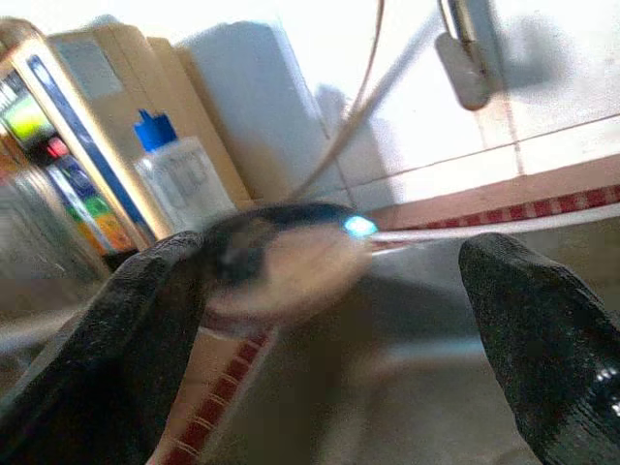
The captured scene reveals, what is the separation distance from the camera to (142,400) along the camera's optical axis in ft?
0.211

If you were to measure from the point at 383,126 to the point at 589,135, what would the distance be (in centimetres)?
19.3

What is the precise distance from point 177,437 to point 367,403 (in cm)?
21.0

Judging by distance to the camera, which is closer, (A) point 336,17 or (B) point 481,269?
(B) point 481,269

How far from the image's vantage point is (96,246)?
404 millimetres

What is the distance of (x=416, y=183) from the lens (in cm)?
43.9

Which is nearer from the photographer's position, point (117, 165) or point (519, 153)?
point (117, 165)

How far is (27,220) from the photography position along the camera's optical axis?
36.1 centimetres

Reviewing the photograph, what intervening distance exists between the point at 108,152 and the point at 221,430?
0.245 m

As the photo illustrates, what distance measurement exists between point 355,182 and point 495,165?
0.504 feet

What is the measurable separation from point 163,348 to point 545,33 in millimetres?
398

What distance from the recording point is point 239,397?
0.297 m

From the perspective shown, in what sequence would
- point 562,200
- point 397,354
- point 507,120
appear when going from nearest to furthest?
point 562,200 → point 507,120 → point 397,354

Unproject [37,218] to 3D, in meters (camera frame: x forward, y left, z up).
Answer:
(0.367, 0.258, 0.009)

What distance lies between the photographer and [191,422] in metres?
0.276

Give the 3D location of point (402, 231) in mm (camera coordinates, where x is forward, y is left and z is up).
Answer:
(391, -94, -3)

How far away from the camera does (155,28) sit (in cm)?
47.0

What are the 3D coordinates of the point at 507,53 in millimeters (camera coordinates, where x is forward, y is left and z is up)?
(349, -180, 158)

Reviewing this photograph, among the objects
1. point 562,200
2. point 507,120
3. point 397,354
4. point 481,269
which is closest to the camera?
point 481,269

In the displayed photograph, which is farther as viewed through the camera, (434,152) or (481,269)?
(434,152)

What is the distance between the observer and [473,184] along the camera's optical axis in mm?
418

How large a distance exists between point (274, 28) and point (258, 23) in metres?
0.021

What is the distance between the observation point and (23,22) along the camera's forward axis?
0.449 meters
